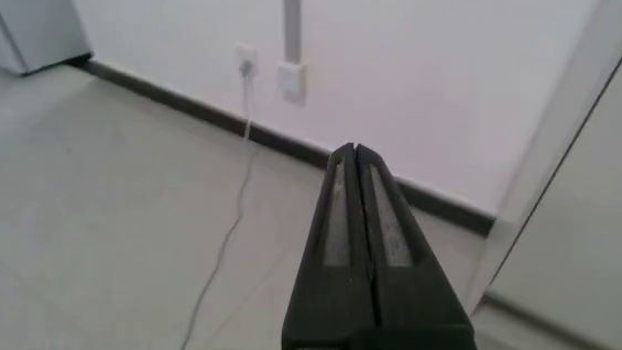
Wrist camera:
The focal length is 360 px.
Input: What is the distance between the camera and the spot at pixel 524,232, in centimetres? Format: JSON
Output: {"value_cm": 43.8}
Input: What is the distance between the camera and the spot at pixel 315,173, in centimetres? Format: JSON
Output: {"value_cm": 84.8}
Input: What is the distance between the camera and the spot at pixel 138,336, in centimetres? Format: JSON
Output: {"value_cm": 64.2}
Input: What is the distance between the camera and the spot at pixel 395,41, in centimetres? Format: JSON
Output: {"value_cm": 61.4}
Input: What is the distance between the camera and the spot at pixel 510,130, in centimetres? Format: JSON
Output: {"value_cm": 59.5}
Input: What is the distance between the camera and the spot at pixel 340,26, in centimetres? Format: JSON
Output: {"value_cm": 64.9}
